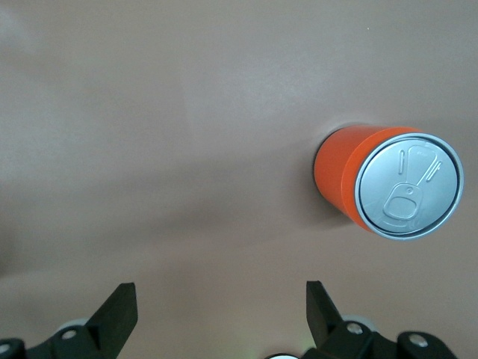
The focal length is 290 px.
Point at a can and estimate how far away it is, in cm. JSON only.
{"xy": [396, 179], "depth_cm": 42.3}
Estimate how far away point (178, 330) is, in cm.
70.5
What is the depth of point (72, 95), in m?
0.58
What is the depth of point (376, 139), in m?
0.43
